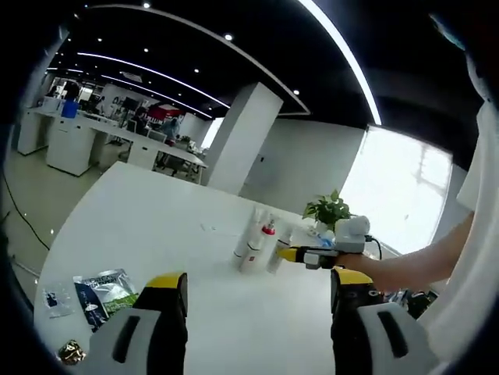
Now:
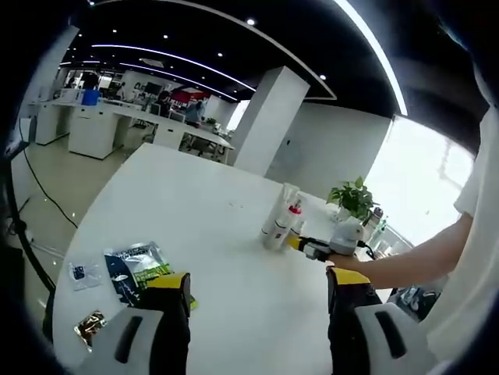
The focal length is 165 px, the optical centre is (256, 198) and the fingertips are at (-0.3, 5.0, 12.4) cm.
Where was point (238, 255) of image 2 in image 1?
[213, 278]
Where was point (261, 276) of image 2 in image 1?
[237, 302]
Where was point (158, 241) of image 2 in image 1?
[127, 269]
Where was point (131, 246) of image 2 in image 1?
[100, 274]
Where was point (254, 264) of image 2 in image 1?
[228, 289]
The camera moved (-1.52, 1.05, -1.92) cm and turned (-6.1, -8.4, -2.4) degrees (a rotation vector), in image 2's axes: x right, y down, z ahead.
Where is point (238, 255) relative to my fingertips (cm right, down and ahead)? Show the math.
Same point in image 1: (213, 278)
Lens distortion: too large to triangulate
Depth ~ 37.4 cm
Right of the camera ~ -4.3 cm
Down from the camera ~ 13.4 cm
Offset = (right, down, depth) - fingertips = (-4.3, 13.4, 37.4) - (-0.3, 5.0, 12.4) = (-4.0, 8.4, 25.0) cm
Is that point where the fingertips would close? no
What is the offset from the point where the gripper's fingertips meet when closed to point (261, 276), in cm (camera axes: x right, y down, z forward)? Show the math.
Same point in image 1: (237, 302)
Lens distortion: too large to triangulate
Depth ~ 33.7 cm
Right of the camera ~ 1.0 cm
Down from the camera ~ 17.4 cm
Offset = (right, down, depth) - fingertips = (1.0, 17.4, 33.7) - (-0.3, 5.0, 12.4) = (1.3, 12.4, 21.3) cm
Is that point where the fingertips would close? no
